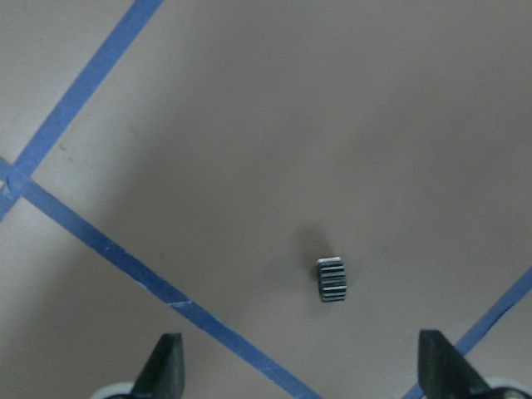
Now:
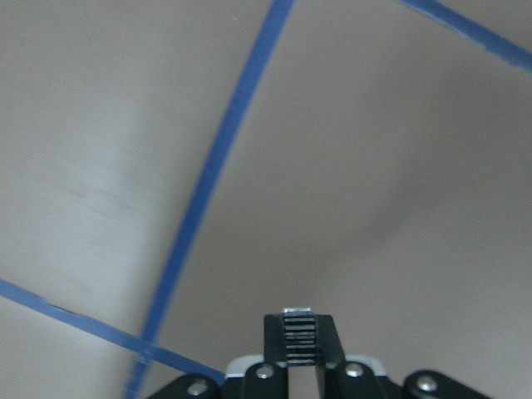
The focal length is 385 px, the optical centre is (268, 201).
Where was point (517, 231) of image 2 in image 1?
[473, 154]
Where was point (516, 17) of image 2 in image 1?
out of view
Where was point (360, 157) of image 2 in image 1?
[325, 19]
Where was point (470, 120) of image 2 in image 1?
[453, 12]
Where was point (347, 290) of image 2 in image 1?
[274, 176]
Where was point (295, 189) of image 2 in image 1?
[243, 37]
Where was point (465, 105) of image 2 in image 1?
out of view
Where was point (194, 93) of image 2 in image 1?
out of view
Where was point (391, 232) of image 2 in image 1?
[339, 119]
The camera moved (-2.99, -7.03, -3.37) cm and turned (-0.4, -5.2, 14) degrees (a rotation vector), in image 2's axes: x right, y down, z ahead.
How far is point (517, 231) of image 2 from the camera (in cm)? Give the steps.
In image 1: (473, 154)
Lens distortion: small
Without the rotation = (473, 154) rotated by (0.4, 5.2, -14) degrees = (501, 93)
Shift in y = 93 − 231 = -138 px
Pixels from centre = 93 − 201 = -108 px
Depth = (focal length × move down − pixels from centre × move ahead) / shift = (385 × (-7.03) − (-108) × (-3.37)) / (-138) = (-2706.55 − 363.96) / (-138) = -3070.51 / (-138) = 22.3 cm
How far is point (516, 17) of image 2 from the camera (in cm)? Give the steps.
In image 1: out of view, so can't triangulate
Depth ≈ 20.2 cm
